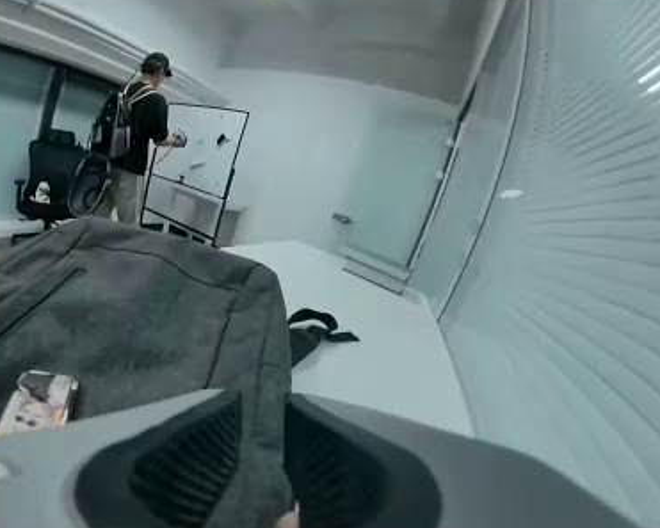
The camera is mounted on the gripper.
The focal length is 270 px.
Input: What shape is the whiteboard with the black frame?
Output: The whiteboard is rectangular, though it looks tilted in this view.
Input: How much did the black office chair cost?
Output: I can't tell the chair's price from this photo.
Input: Depth-wise, how much farther is point (418, 127) than the white table near (379, 333)?
Output: Roughly 2.18 meters
Input: How far off is point (57, 397) from whoever took this picture?
Output: Roughly 0.11 meters
Input: What is the distance between the camera and the bag near (123, 296)?
Output: Roughly 0.22 meters
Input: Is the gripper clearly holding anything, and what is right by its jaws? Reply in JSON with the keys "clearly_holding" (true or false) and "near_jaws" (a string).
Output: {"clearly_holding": false, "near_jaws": "dark grey fabric bag"}
Input: Distance between the bag near (123, 296) and the white table near (379, 333) please
Output: Roughly 0.47 meters
